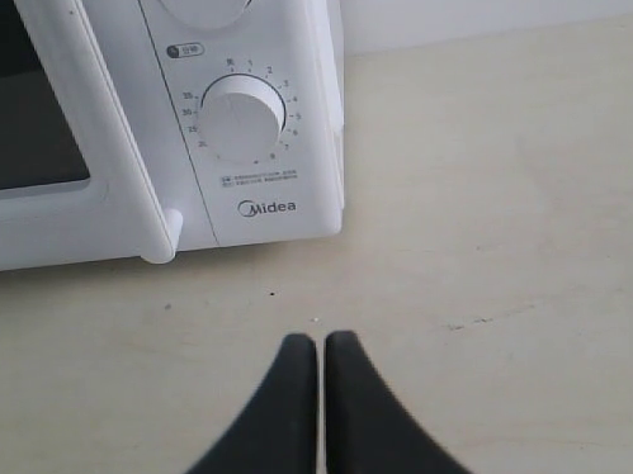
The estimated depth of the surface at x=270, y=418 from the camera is 8.5 cm.
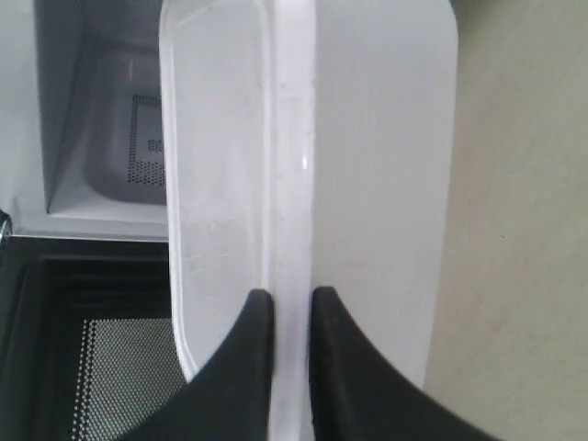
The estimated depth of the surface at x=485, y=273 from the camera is 24.1 cm.
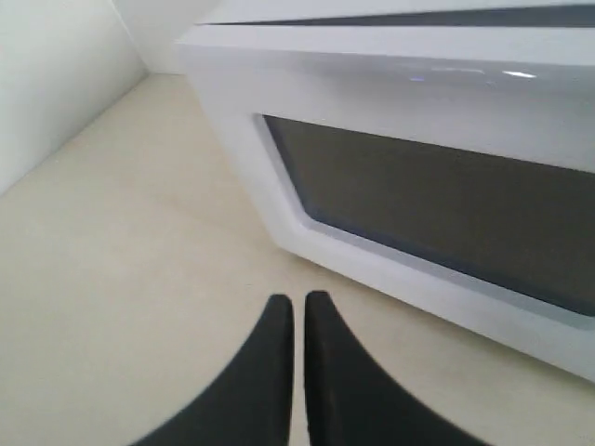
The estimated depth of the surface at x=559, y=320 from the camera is 29.3 cm.
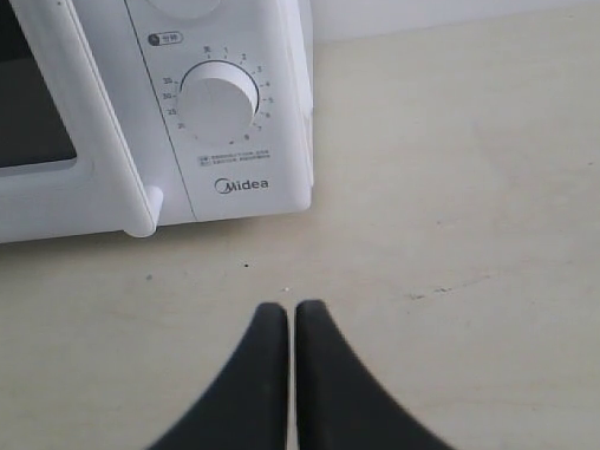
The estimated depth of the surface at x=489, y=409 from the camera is 28.8 cm.
